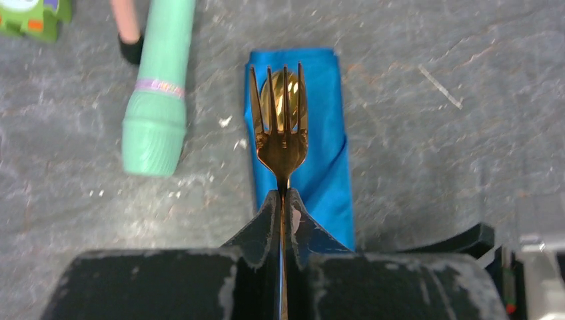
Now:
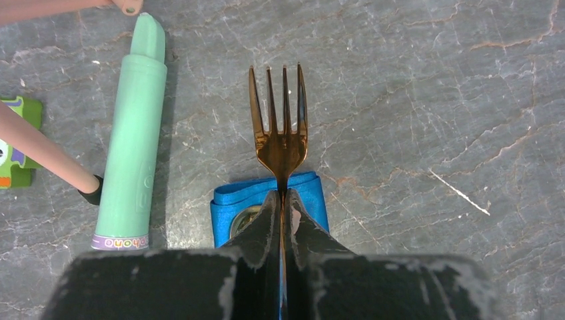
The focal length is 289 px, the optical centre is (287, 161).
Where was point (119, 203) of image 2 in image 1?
[164, 51]
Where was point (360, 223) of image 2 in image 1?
[365, 105]
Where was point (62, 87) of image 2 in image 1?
out of view
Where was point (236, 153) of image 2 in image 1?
[262, 32]
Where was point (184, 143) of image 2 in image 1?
[216, 17]
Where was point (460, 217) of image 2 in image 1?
[440, 108]
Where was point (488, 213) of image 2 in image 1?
[460, 107]
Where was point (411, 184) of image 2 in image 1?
[405, 77]
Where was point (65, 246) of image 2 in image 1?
[94, 106]
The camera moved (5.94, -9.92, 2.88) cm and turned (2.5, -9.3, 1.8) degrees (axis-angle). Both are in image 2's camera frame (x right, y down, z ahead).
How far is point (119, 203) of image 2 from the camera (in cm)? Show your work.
In image 1: (164, 51)
Lens distortion: small
Without the rotation = (164, 51) rotated by (-2.5, 9.3, -1.8) degrees = (215, 74)
Disparity in y = 74 - 203 = -129 px
Pixels from centre = 74 - 161 = -87 px
Depth = (focal length * move down - pixels from centre * move ahead) / disparity = (289 * (-9.92) - (-87) * 2.88) / (-129) = (-2866.88 - (-250.56)) / (-129) = -2616.32 / (-129) = 20.3 cm
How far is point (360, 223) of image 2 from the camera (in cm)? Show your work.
In image 1: (365, 105)
Lens distortion: small
Without the rotation = (365, 105) rotated by (-2.5, 9.3, -1.8) degrees = (416, 112)
Disparity in y = 112 - 223 = -111 px
Pixels from centre = 112 - 161 = -49 px
Depth = (focal length * move down - pixels from centre * move ahead) / disparity = (289 * (-9.92) - (-49) * 2.88) / (-111) = (-2866.88 - (-141.12)) / (-111) = -2725.76 / (-111) = 24.6 cm
